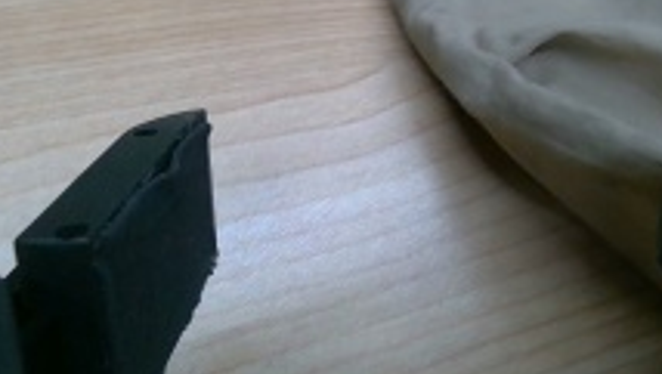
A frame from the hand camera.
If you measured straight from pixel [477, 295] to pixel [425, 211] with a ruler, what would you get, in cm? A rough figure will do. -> My estimate is 2cm.
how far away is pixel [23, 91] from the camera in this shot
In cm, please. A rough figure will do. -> Around 15cm.
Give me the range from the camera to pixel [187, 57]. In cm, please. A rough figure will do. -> Roughly 16cm from the viewpoint.
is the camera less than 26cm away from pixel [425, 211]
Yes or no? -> yes
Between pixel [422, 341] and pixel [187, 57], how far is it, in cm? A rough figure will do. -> About 8cm apart.
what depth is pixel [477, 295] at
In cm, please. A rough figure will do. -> Roughly 13cm.
